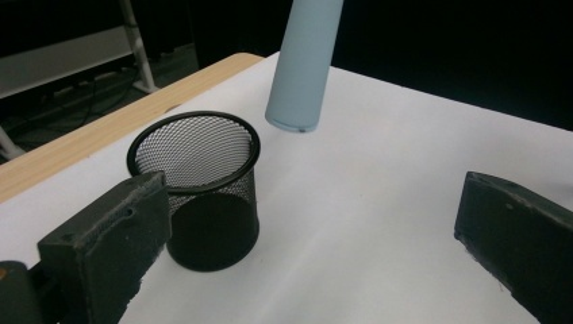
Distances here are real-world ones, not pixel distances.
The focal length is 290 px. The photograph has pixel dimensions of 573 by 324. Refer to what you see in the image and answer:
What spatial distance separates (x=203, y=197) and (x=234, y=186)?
21mm

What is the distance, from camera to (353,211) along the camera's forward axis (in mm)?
293

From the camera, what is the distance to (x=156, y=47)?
203.1 cm

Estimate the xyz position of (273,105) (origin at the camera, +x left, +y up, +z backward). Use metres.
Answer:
(0.007, 0.030, -0.159)

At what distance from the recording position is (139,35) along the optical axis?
1.643 meters

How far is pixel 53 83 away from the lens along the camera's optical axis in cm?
167.9

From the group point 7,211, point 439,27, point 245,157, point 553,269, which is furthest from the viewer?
point 439,27

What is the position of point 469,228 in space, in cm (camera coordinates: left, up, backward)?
(-5.4, -2.0, -8.6)

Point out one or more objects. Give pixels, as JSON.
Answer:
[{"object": "black mesh cup", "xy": [195, 203]}]

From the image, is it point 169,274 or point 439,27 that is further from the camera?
point 439,27

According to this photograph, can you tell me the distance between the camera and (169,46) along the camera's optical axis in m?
2.111

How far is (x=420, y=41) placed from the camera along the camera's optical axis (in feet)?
1.976

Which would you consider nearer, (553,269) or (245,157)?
(553,269)

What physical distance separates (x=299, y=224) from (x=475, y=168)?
0.755ft

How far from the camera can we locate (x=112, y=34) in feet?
5.133

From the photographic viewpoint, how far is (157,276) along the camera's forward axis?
9.25 inches

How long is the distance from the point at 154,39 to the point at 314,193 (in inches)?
79.97

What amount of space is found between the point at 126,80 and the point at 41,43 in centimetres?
58.6
